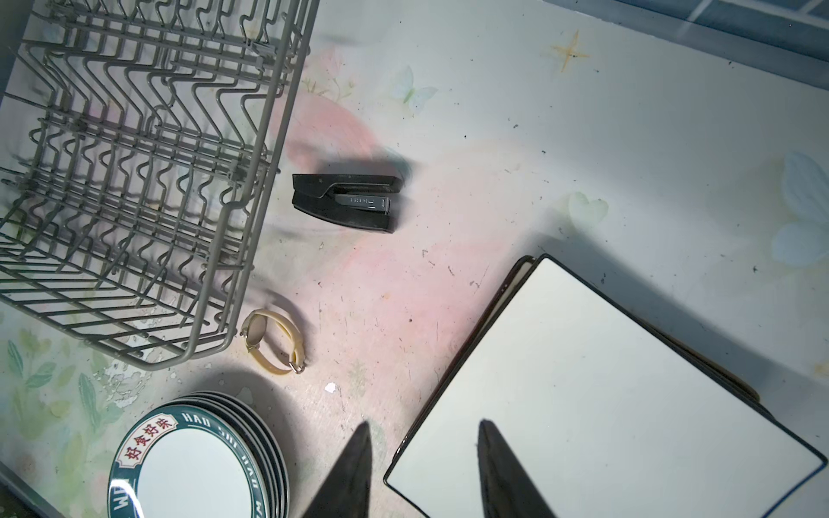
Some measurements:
[request] If this photo were flipped horizontally, would the black stapler appear on the left or right side of the gripper?
[reply] right
[request] Would shifting the gripper to the right, as the camera sees it, shrink its sideways misalignment with the black stapler?
[reply] no
